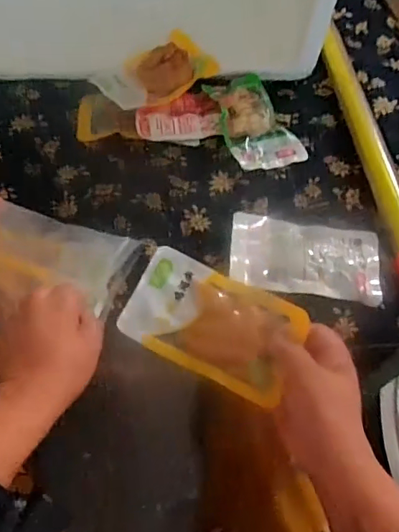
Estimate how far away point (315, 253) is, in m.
0.46
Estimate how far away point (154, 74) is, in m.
0.56
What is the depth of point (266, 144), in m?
0.55
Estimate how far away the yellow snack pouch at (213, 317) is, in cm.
39.8
